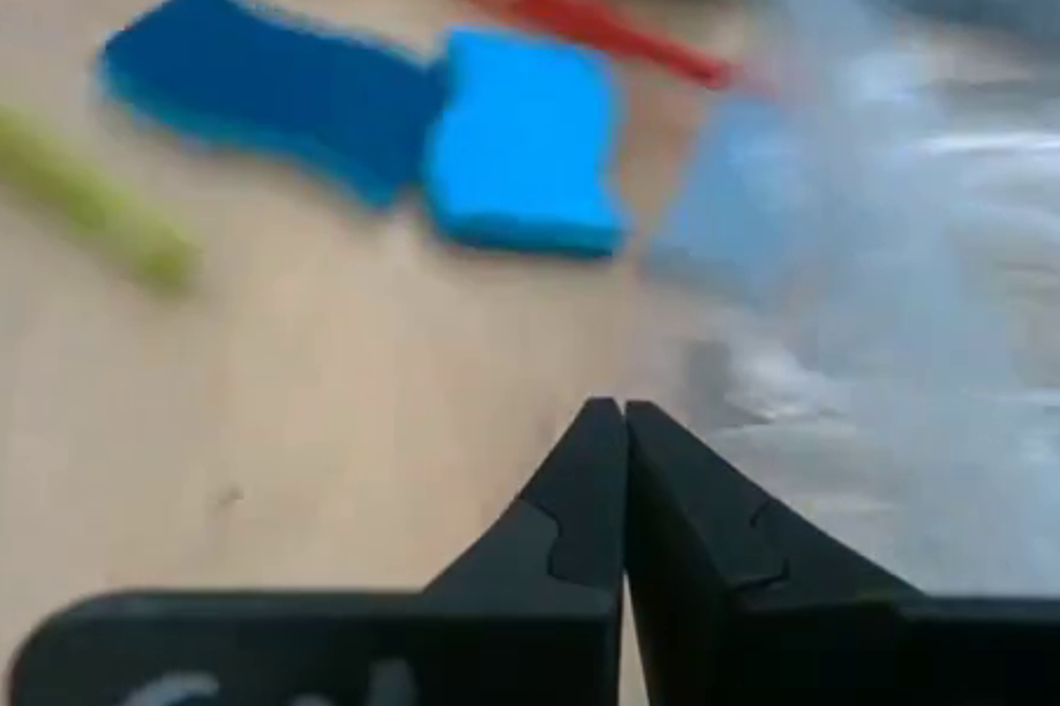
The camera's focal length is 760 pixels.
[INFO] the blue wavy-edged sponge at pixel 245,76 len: 11.5 centimeters
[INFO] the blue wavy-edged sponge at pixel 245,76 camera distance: 27.5 centimeters
